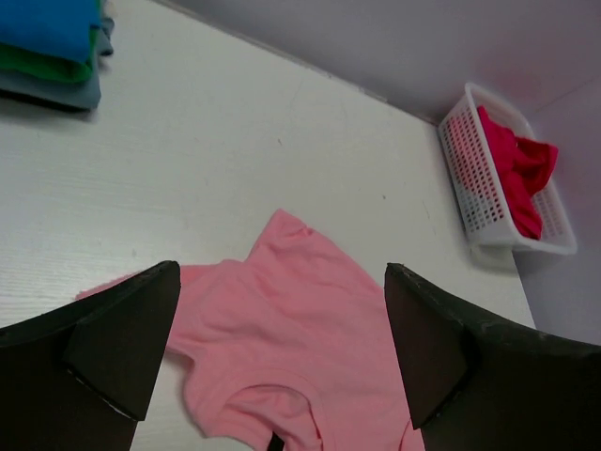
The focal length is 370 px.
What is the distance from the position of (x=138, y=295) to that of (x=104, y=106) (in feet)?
1.195

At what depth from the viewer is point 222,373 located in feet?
1.201

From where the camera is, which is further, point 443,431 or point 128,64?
point 128,64

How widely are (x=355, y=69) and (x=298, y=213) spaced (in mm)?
346

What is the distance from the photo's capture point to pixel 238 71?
53.4cm

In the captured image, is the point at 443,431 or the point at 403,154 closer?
the point at 443,431

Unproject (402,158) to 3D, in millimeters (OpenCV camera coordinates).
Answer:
(205, -133, 691)

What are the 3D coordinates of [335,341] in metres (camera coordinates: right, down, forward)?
(0.052, 0.137, 0.450)

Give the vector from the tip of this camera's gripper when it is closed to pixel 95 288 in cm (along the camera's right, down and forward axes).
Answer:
(-17.4, 3.8, 18.3)

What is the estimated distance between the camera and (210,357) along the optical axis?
36.6 cm

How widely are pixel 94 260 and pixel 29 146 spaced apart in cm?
12.6

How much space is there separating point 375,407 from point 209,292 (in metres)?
0.252

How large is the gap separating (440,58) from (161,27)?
488 millimetres

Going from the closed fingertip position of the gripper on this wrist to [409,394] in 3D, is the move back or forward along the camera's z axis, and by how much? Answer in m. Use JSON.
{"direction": "back", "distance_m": 0.033}

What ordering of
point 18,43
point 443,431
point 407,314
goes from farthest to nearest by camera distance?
point 18,43
point 407,314
point 443,431

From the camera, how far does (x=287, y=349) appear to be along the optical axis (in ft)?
1.353

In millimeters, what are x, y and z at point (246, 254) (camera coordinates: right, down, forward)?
(-55, 29, 434)

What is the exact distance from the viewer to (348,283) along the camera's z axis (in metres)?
0.495

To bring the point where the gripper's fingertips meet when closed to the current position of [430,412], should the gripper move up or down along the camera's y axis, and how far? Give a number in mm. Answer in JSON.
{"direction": "down", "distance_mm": 33}

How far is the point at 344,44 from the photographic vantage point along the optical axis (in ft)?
2.047

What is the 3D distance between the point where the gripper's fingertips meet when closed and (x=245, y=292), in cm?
26.4

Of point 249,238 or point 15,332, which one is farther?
point 249,238

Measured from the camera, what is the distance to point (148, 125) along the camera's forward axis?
423 mm

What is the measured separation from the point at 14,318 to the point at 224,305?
17.9 cm

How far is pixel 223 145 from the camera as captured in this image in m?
0.471

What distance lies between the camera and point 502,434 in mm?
69

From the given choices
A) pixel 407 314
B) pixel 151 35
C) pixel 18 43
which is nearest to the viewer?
pixel 407 314
